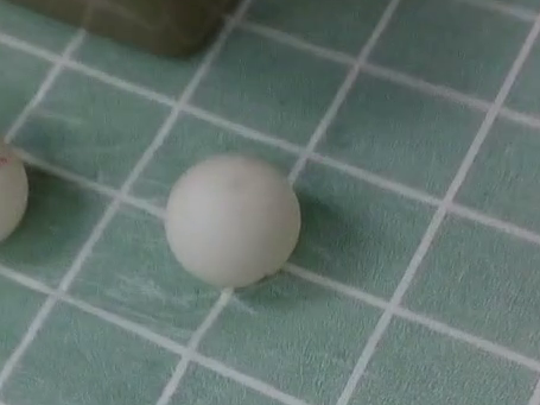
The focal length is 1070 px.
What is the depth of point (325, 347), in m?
0.318
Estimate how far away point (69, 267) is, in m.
0.342
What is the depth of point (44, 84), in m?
0.377
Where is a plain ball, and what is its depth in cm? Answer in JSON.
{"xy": [233, 202], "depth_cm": 30.5}
